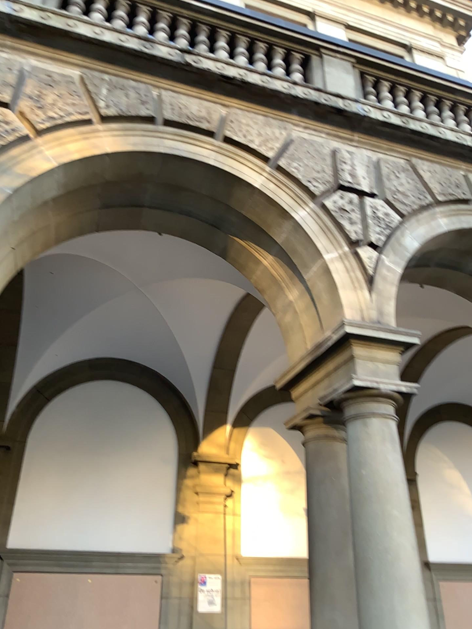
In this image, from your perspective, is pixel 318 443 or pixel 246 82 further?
pixel 246 82

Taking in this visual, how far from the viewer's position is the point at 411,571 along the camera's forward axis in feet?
10.2

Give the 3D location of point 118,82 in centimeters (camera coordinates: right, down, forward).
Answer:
(-93, -183, 413)

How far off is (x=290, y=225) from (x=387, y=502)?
86.2 inches

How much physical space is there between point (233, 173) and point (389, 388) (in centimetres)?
205

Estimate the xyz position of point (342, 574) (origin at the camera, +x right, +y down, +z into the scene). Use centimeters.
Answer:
(71, 172, 350)

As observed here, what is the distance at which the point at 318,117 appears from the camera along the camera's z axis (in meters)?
4.66

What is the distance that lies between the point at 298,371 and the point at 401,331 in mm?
1039

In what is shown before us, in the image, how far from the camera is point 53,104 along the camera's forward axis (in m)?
3.83

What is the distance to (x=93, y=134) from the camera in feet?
12.6

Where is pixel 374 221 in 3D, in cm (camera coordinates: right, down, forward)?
(116, -78, 439)

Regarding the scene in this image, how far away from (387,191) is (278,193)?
1.05 meters

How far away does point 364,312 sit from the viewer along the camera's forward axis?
157 inches

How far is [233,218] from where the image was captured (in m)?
4.63

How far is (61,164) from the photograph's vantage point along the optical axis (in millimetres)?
3707

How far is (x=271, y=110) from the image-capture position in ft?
15.0

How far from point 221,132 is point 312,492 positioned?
2958 millimetres

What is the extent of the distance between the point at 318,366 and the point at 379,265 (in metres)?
0.95

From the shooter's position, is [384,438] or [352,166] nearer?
[384,438]

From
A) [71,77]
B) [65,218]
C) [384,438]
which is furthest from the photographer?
[65,218]

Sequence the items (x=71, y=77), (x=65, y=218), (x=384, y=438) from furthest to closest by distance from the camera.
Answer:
(x=65, y=218)
(x=71, y=77)
(x=384, y=438)

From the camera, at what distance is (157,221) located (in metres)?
4.84

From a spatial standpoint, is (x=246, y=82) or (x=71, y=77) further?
(x=246, y=82)
